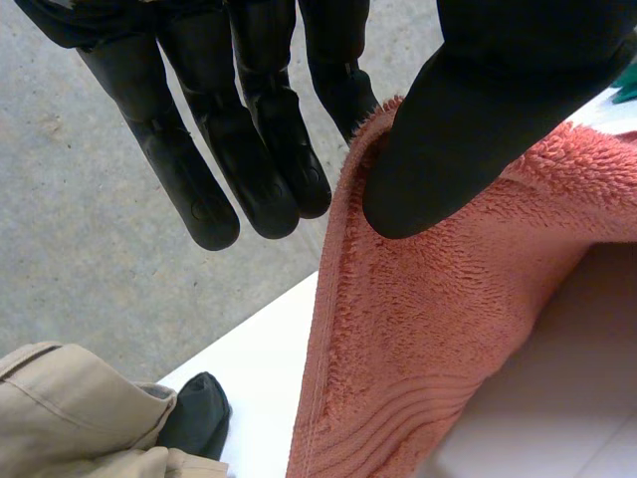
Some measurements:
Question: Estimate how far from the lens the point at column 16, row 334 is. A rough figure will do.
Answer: roughly 56 cm

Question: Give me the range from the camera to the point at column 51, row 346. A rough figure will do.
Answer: roughly 25 cm

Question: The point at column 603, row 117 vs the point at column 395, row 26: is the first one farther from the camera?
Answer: no

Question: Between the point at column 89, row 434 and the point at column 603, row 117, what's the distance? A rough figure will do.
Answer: roughly 77 cm

